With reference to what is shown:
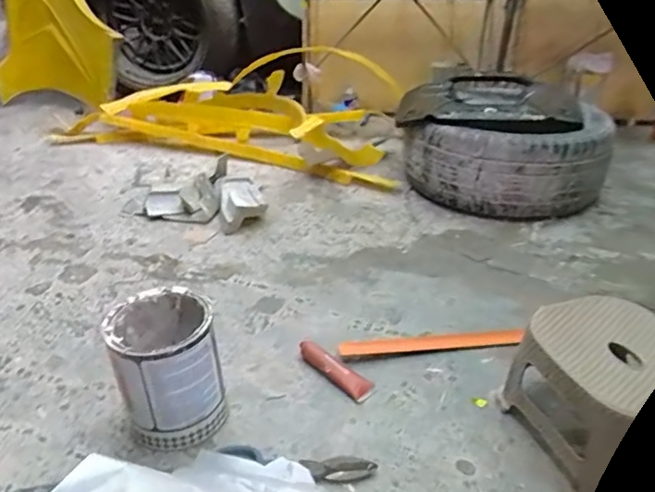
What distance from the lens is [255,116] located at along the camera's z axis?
2072 mm

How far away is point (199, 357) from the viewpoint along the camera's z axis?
83.1 centimetres

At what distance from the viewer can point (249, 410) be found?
96.3cm

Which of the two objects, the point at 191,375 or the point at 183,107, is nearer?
the point at 191,375

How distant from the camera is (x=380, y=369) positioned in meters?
1.043

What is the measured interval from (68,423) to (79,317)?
0.295 metres

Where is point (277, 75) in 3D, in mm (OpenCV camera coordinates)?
(-208, -704, 2279)

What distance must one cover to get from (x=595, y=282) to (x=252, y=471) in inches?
37.15

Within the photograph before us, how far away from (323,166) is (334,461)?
1187 millimetres

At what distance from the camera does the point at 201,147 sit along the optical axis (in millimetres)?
2059

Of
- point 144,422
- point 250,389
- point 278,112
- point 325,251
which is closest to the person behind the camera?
point 144,422

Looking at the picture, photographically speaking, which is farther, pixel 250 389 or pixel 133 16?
pixel 133 16

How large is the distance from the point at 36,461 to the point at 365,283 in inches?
29.87

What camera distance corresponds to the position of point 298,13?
231.3 centimetres

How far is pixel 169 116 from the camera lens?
2.163 meters

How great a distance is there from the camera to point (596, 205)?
5.399ft

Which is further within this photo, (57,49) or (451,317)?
(57,49)

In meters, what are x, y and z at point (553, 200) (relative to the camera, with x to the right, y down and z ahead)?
(0.651, -0.132, 1.589)

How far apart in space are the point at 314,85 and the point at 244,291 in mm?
1383

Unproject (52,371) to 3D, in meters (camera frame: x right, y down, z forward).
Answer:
(-0.517, 0.235, 1.037)

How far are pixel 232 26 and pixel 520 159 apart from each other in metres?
1.486

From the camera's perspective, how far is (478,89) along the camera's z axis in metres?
2.014

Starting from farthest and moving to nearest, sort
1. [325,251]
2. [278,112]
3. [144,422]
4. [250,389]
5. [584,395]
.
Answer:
[278,112] → [325,251] → [250,389] → [144,422] → [584,395]
